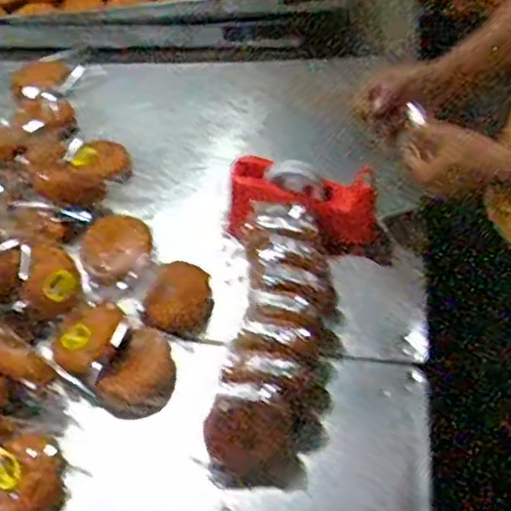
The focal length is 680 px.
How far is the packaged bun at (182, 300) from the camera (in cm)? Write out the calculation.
Edges: (178, 260), (178, 337)
Physical size: about 10.0 cm
Size in the image = 337 - 260 = 77 px
Depth = focal length * physical size / size in the image = 680 * 10.0 / 77 = 88.3 cm
